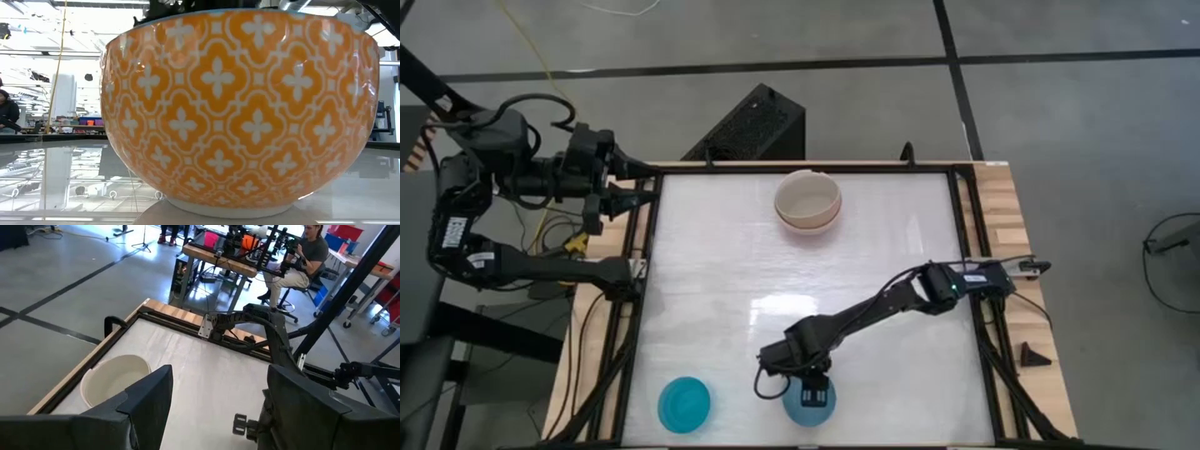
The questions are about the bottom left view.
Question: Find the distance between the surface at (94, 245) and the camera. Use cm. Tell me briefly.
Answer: Its depth is about 336 cm.

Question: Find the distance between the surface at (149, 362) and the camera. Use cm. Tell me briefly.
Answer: Its depth is about 75 cm.

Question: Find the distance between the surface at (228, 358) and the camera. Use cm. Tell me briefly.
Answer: Its depth is about 87 cm.

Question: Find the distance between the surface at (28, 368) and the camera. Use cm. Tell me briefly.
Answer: Its depth is about 142 cm.

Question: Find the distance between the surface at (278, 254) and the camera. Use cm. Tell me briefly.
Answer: Its depth is about 223 cm.

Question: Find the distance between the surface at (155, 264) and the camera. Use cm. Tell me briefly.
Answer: Its depth is about 344 cm.

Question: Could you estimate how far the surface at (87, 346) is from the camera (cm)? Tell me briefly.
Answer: 172 cm, roughly.

